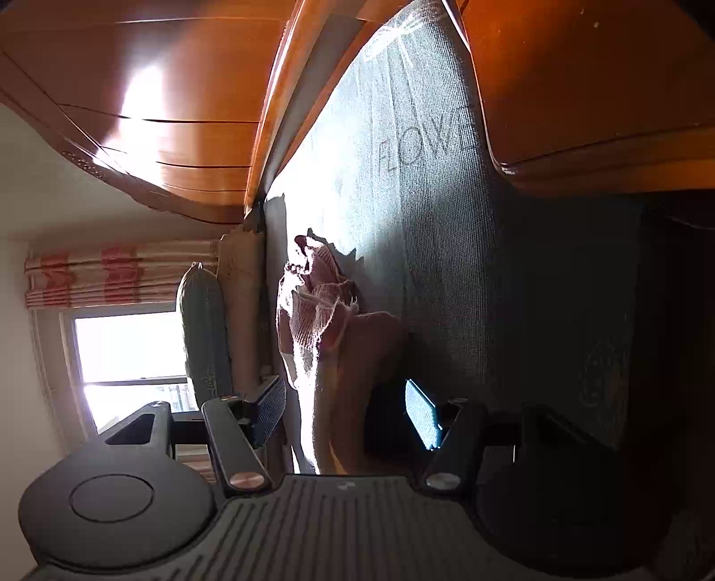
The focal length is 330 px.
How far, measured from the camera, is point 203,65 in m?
0.297

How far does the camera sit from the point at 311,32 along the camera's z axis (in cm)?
21.3

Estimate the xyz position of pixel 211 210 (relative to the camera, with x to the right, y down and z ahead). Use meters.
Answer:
(-0.550, -0.396, 1.249)

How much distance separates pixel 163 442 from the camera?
0.226ft

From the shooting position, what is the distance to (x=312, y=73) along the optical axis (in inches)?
11.87

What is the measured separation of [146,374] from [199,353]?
2096mm

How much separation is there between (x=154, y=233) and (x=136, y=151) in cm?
199.4

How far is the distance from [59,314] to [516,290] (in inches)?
134.61

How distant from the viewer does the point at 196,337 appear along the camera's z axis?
1078 mm

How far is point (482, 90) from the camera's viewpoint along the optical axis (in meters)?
0.115

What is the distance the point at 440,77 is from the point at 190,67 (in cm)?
32.8

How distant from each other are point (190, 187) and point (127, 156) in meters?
0.255

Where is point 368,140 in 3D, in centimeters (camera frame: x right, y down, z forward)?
(1.9, -14.0, 25.6)

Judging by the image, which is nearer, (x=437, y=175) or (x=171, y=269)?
(x=437, y=175)

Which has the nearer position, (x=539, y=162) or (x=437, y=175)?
(x=539, y=162)

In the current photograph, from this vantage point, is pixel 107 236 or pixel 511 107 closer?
pixel 511 107

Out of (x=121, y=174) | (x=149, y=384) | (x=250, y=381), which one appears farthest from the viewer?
(x=149, y=384)

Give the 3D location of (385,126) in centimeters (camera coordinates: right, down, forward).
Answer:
(3.0, -13.7, 22.6)

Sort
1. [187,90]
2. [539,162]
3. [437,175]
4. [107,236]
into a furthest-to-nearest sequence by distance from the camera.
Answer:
[107,236] → [187,90] → [437,175] → [539,162]

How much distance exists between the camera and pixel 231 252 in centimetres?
109.4

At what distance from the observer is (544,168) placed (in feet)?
0.331

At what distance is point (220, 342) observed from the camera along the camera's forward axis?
1123mm
